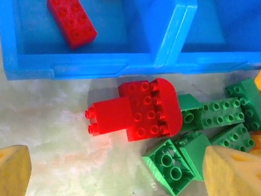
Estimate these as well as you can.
With 0.24 meters more along my pointing direction, would I still be short of the bins at (94, 66)?
no
Is the bins at (94, 66) on the gripper's line, within 0.02 meters?
no
